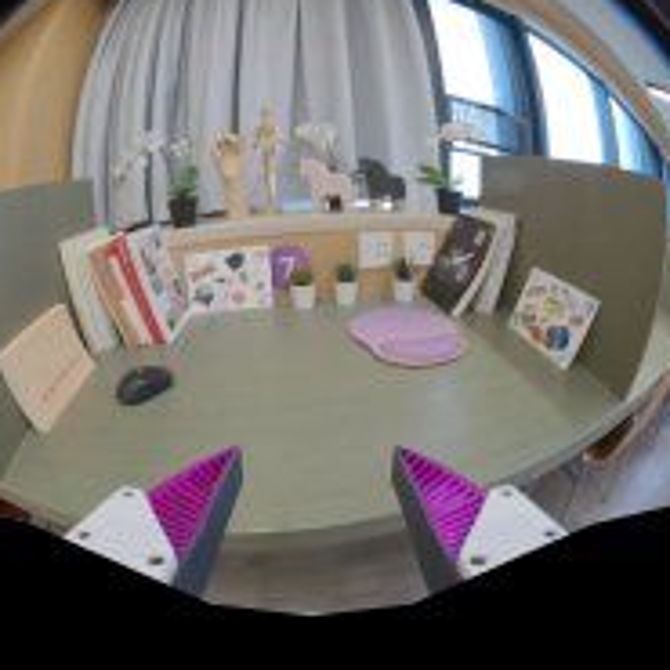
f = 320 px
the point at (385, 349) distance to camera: 0.561 metres
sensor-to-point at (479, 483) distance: 0.305 metres
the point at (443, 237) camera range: 0.802 metres
